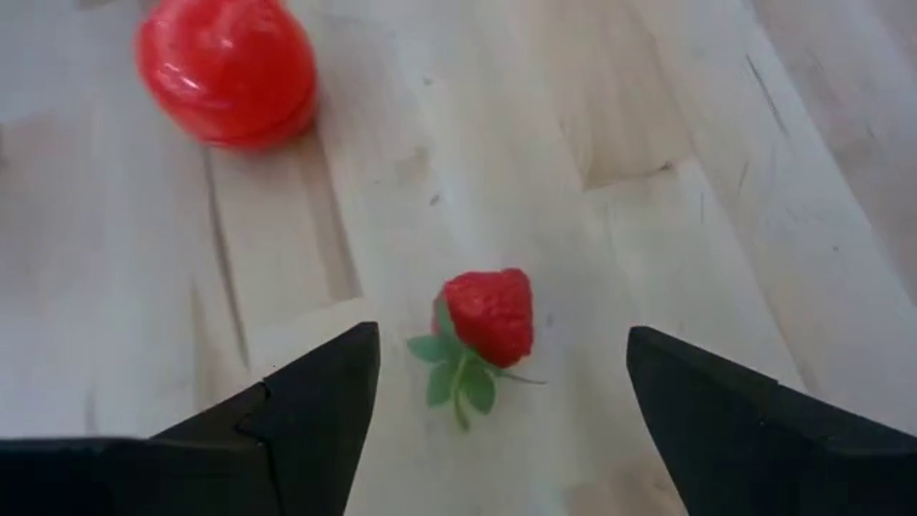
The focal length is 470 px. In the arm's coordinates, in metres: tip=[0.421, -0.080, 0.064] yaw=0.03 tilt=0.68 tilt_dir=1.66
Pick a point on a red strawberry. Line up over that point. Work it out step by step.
Red strawberry: at (487, 318)
Where the gripper would land: (502, 356)
Gap right in the image ≈ -0.004 m
Gap up in the image ≈ 0.010 m
Image right, in the arm's axes = (cos(yaw), sin(yaw)) = (cos(0.03), sin(0.03)) = (1.000, 0.030)
Image up, in the arm's axes = (-sin(yaw), cos(yaw)) = (-0.030, 1.000)
Move = gap right * image right + gap up * image up = -0.004 * (1.000, 0.030) + 0.010 * (-0.030, 1.000) = (-0.004, 0.010) m
Goal = tip + move = (0.421, -0.080) + (-0.004, 0.010) = (0.417, -0.070) m
Length of the move = sqrt((-0.004)^2 + 0.010^2) = 0.011 m
Lined up before the move (within 0.02 m)? 0.011 < 0.02, so yes
